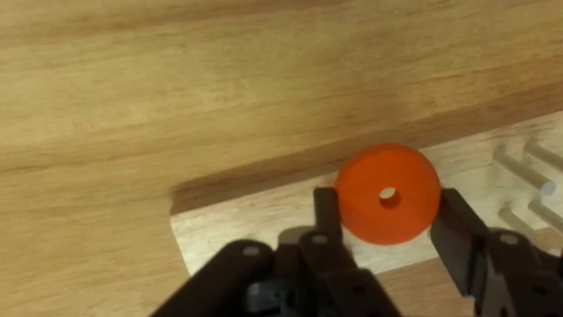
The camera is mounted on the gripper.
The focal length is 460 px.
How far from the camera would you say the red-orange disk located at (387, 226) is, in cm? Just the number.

15.3

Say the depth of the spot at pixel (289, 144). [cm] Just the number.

19.4

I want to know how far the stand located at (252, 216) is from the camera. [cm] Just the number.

19.5

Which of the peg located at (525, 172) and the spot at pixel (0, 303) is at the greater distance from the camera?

spot at pixel (0, 303)

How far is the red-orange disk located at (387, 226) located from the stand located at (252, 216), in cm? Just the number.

6.3

